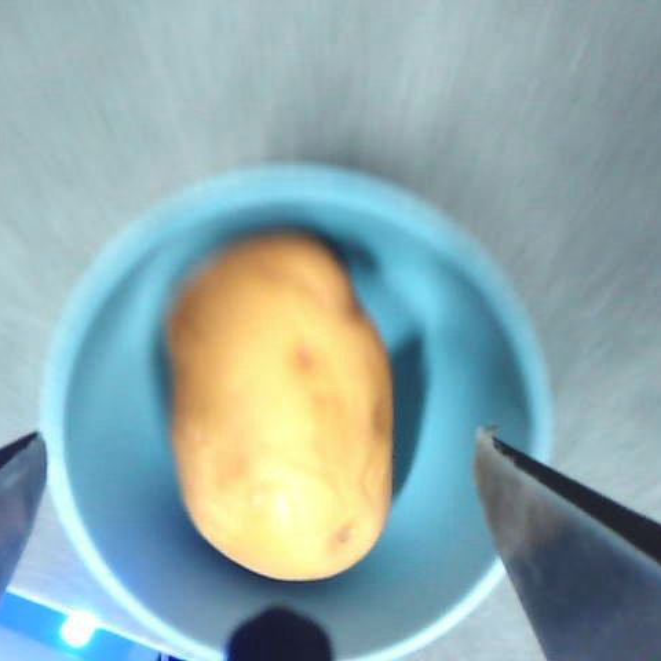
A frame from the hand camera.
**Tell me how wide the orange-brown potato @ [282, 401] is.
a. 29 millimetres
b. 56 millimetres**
b.

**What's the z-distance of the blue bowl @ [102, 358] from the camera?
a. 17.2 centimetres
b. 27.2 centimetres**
a.

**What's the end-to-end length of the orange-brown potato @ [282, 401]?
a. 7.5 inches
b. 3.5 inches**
b.

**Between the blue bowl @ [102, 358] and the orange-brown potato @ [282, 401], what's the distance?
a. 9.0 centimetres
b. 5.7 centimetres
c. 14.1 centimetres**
b.

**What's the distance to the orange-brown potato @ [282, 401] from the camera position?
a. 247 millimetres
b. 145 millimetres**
b.

